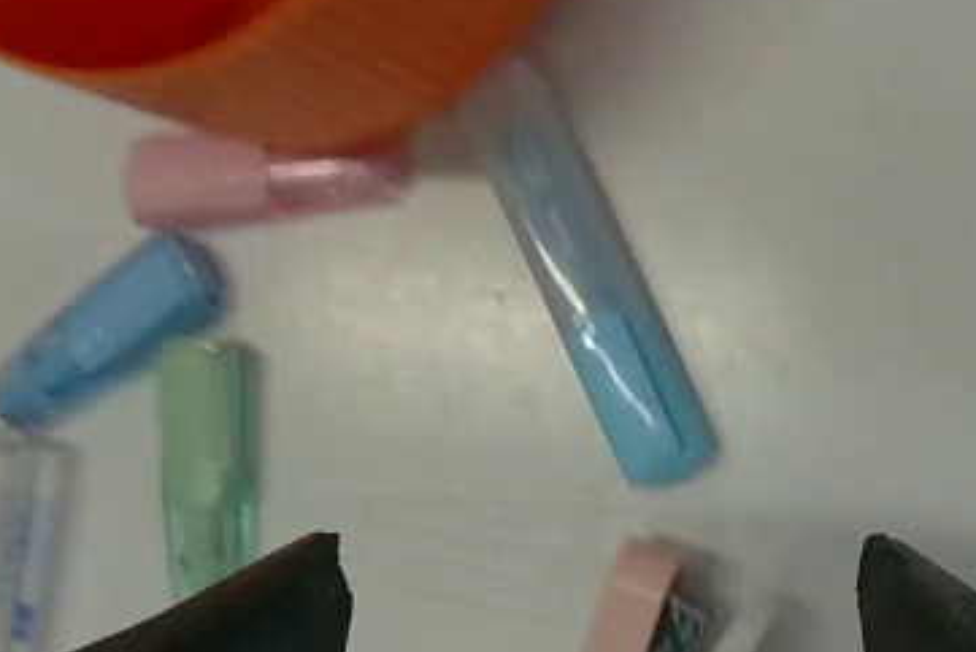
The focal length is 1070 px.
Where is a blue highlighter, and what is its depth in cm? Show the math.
Position in the image: (620, 342)
Endpoints: (494, 73), (681, 479)
Span in the image = √((681 − 494)² + (479 − 73)²) = 447 px
True span ≈ 11.4 cm
Distance = focal length × true span / span in the image = 1070 × 11.4 / 447 = 27.3 cm
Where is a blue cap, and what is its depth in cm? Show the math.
Position in the image: (163, 293)
Endpoints: (81, 296), (128, 372)
Span in the image = √((128 − 81)² + (372 − 296)²) = 89 px
True span ≈ 2.5 cm
Distance = focal length × true span / span in the image = 1070 × 2.5 / 89 = 30.1 cm
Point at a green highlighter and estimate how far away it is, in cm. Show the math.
Position in the image: (204, 374)
Endpoints: (163, 469), (255, 469)
Span in the image = 255 − 163 = 92 px
True span ≈ 2.6 cm
Distance = focal length × true span / span in the image = 1070 × 2.6 / 92 = 30.2 cm
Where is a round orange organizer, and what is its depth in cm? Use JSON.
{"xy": [342, 14], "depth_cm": 20.6}
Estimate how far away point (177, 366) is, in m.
0.301
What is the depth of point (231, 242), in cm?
31.0
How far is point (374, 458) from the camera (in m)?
0.300
